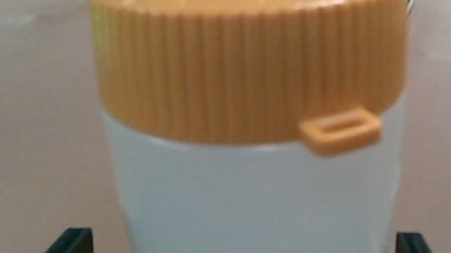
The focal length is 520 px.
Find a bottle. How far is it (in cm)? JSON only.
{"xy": [253, 224], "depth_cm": 10.0}
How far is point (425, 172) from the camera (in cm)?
30.3
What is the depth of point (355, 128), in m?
0.095
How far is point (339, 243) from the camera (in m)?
0.109
